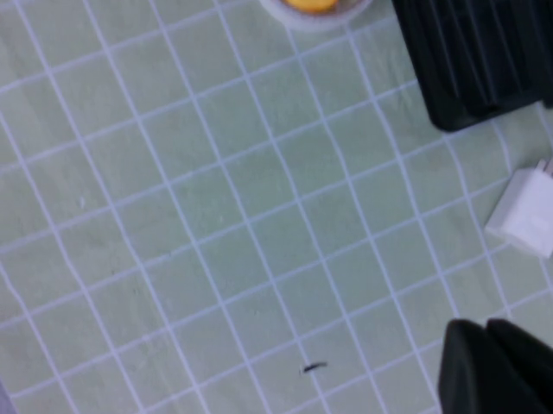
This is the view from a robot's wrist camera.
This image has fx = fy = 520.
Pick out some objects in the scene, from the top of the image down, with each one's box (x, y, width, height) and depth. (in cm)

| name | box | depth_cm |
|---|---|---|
| white bowl | [259, 0, 113, 32] | 35.9 |
| black plastic tray | [393, 0, 160, 131] | 35.1 |
| white power adapter | [486, 160, 67, 98] | 37.4 |

